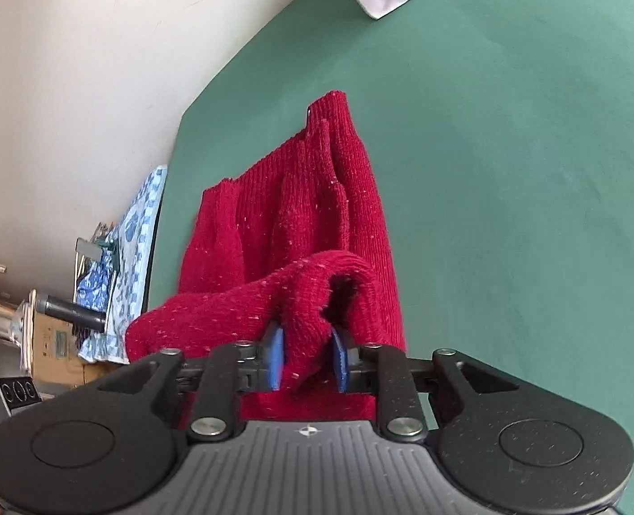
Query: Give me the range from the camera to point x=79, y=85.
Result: About 0.520 meters.
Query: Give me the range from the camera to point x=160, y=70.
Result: About 0.546 meters.
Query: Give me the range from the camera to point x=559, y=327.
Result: About 0.134 meters.
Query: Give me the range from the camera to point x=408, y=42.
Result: About 0.246 meters.
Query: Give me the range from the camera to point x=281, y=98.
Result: About 0.366 meters.
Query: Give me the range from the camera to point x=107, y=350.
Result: About 0.610 meters.
